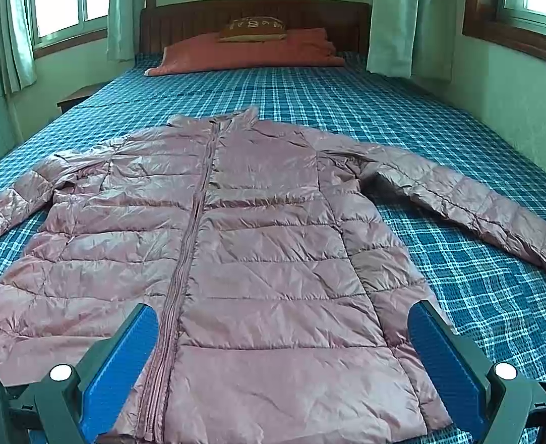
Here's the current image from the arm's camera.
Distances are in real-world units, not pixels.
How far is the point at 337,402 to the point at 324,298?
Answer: distance from the point at 337,402 to the point at 324,298 is roughly 11 cm
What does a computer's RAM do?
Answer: Temporarily stores data in use
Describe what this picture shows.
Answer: A pink quilted jacket is spread out on a bed with a blue plaid cover, with pillows and a wooden headboard behind it and two blue gripper fingers in the foreground.
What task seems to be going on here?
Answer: The gripper seems to be getting ready to fold the jacket.
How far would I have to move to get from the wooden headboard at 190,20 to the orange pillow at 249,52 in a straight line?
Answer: distance from the wooden headboard at 190,20 to the orange pillow at 249,52 is roughly 64 cm
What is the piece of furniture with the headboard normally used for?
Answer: Sleeping or resting
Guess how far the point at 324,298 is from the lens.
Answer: By my estimate, the point at 324,298 is 30 cm from the camera.
